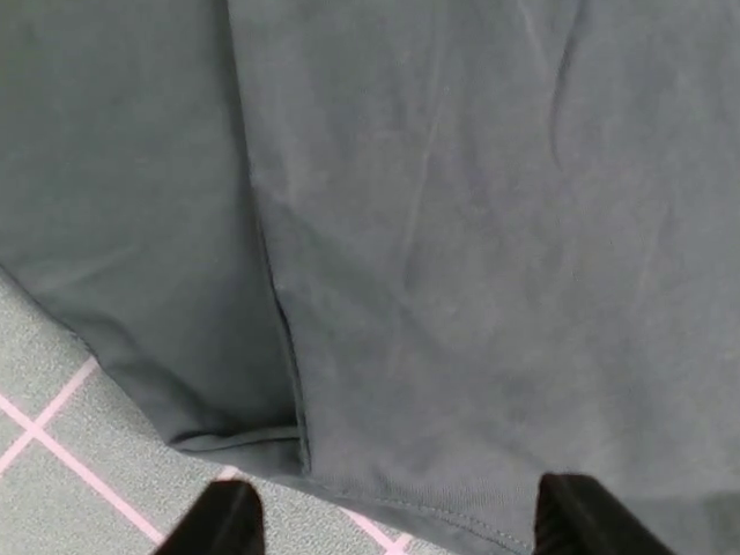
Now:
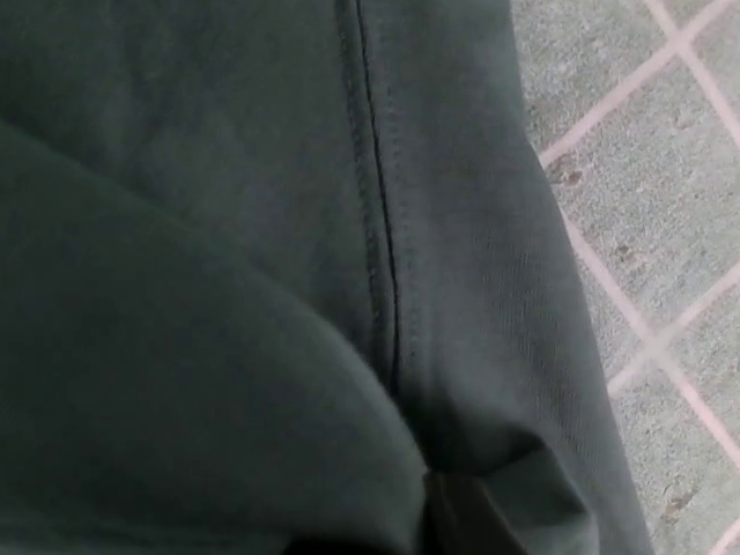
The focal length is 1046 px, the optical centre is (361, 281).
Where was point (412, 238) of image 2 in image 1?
out of view
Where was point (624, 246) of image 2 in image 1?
out of view
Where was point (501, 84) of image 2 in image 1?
out of view
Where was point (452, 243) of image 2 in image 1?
out of view
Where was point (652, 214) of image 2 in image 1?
out of view
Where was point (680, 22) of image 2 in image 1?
out of view
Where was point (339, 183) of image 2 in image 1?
out of view
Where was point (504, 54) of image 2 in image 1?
out of view
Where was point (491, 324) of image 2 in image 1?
out of view
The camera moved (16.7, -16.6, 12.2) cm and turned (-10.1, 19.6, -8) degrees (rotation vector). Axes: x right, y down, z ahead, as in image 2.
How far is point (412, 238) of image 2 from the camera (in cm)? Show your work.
Same point in image 1: out of view, so can't triangulate
Depth ≈ 18.4 cm
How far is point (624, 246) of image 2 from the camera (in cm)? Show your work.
Same point in image 1: out of view, so can't triangulate
Depth ≈ 21.1 cm
